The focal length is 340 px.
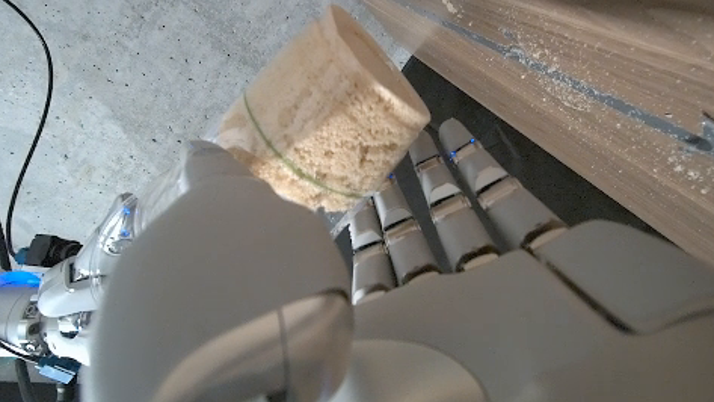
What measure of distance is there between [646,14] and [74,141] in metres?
1.038

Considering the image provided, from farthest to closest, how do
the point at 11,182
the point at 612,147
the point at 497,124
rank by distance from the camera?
the point at 11,182, the point at 497,124, the point at 612,147

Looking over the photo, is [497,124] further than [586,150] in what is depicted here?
Yes

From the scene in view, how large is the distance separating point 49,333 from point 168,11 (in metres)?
0.684

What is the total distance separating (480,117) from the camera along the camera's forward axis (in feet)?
2.255

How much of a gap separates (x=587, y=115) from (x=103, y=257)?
1.291ft

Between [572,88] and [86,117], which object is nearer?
[572,88]

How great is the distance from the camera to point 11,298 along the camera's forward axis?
278mm

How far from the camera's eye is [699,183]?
23.9cm

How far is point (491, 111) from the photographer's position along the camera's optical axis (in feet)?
2.215

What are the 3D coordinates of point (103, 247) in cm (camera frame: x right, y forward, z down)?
(-15.5, 21.1, 2.6)

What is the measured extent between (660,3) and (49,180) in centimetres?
112.4

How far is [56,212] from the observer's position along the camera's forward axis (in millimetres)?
889

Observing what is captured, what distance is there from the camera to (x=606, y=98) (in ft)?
0.820

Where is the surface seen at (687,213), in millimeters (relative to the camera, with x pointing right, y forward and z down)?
(302, 297, 11)

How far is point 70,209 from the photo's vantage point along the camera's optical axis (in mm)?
898

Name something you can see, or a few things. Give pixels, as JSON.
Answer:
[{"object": "receiving cup", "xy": [329, 117]}]

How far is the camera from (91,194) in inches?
35.18
